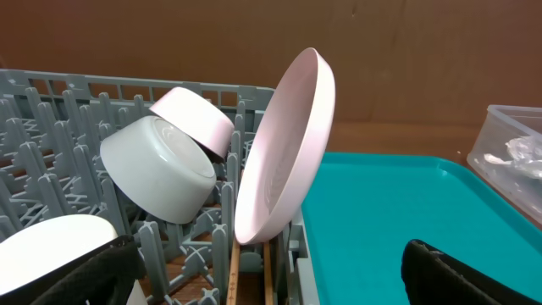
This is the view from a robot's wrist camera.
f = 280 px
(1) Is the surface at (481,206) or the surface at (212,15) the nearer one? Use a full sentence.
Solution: Of the surface at (212,15) and the surface at (481,206), the one nearer the lens is the surface at (481,206).
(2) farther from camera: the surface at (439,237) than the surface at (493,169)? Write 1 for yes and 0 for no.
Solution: 0
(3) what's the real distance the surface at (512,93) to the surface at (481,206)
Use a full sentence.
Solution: distance from the surface at (512,93) to the surface at (481,206) is roughly 43.4 cm
